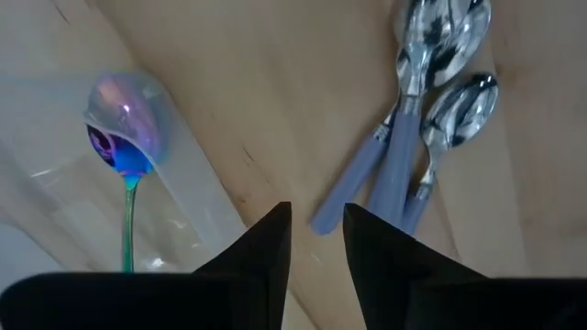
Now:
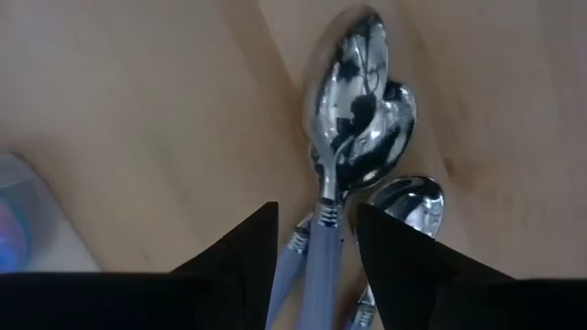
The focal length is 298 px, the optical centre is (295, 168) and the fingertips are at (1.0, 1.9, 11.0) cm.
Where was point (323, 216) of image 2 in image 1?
[408, 107]
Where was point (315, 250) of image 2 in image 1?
[396, 137]
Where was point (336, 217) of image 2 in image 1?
[416, 108]
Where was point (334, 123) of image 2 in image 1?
[421, 34]
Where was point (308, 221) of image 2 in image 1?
[392, 115]
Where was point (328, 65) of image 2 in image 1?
out of view
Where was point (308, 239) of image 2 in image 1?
[391, 129]
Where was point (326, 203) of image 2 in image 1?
[411, 97]
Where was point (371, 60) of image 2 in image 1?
out of view
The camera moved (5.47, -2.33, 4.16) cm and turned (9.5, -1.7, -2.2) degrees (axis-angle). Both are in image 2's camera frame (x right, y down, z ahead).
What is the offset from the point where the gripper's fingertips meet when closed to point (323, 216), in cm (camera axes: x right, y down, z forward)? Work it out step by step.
Match in image 1: (408, 107)
Lens distortion: small
Corrected for the turn = (408, 107) rotated by (-9.5, 1.7, 2.2) degrees = (417, 161)
Shift in x = 417 - 323 = 94 px
Pixels from centre = 417 - 295 = 122 px
Depth = (focal length * move right - pixels from centre * move ahead) / shift = (298 * 5.47 - 122 * 4.16) / 94 = (1630.06 - 507.52) / 94 = 1122.54 / 94 = 11.9 cm
Right of the camera = (x - centre x) * depth / focal length = (323 - 295) * 11.9 / 298 = 1.1 cm
Down from the camera = (y - centre y) * depth / focal length = (216 - 168) * 11.9 / 298 = 1.9 cm
From the fingertips = (right, down, depth) - fingertips = (1.1, 1.9, 11.9) - (1.0, 1.9, 11.0) = (0.1, 0.0, 0.9) cm
Between the fingers? maybe
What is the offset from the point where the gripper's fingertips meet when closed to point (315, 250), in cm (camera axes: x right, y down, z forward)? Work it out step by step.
Match in image 1: (396, 137)
Lens distortion: small
Corrected for the turn = (396, 137) rotated by (-9.5, 1.7, 2.2) degrees = (406, 191)
Shift in x = 406 - 315 = 91 px
Pixels from centre = 406 - 295 = 111 px
Depth = (focal length * move right - pixels from centre * move ahead) / shift = (298 * 5.47 - 111 * 4.16) / 91 = (1630.06 - 461.76) / 91 = 1168.3 / 91 = 12.8 cm
Right of the camera = (x - centre x) * depth / focal length = (315 - 295) * 12.8 / 298 = 0.9 cm
Down from the camera = (y - centre y) * depth / focal length = (250 - 168) * 12.8 / 298 = 3.5 cm
From the fingertips = (right, down, depth) - fingertips = (0.9, 3.5, 12.8) - (1.0, 1.9, 11.0) = (-0.1, 1.6, 1.8) cm
Between the fingers? no
